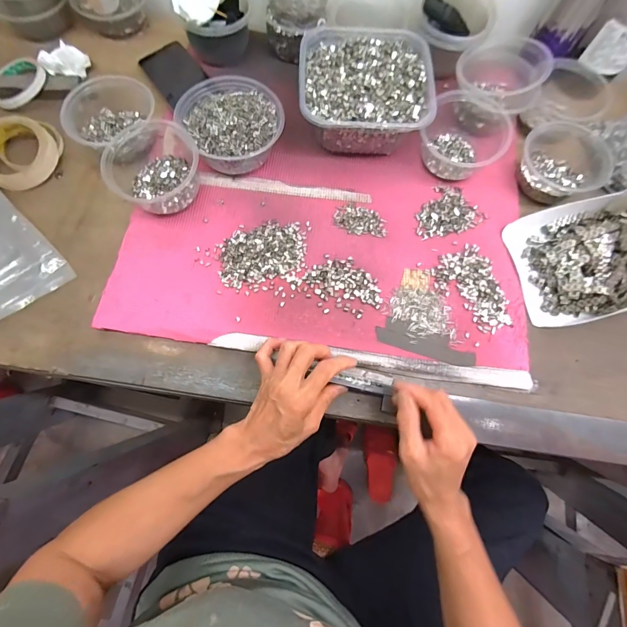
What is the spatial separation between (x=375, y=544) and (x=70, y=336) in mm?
530

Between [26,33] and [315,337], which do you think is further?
[26,33]

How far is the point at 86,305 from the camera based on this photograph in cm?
42.4

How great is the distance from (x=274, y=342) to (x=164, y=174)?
26.7 centimetres

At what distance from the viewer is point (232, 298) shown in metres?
0.427

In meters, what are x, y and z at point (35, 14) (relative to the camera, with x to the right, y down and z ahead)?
(-0.418, -0.448, 0.518)

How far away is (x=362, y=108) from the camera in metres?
0.431

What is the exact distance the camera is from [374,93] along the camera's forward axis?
17.71 inches

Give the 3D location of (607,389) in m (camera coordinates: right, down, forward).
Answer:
(0.358, 0.093, 0.421)

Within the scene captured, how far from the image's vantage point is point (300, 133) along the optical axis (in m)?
0.498

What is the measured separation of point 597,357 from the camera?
431mm

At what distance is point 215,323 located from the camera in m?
0.417

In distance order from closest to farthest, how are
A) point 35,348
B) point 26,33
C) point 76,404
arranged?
point 35,348 < point 26,33 < point 76,404

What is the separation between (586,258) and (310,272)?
0.341 metres

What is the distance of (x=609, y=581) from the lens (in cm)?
41.9

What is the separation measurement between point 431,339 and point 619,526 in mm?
692

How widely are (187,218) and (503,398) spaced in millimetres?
456

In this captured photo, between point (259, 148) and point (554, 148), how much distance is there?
46.2 centimetres

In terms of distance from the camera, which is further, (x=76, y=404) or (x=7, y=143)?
(x=76, y=404)

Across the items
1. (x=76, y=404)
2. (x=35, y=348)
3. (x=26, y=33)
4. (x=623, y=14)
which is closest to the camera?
(x=35, y=348)

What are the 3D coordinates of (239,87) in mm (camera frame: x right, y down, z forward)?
(-99, -303, 463)

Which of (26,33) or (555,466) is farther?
(555,466)

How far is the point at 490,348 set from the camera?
1.384ft
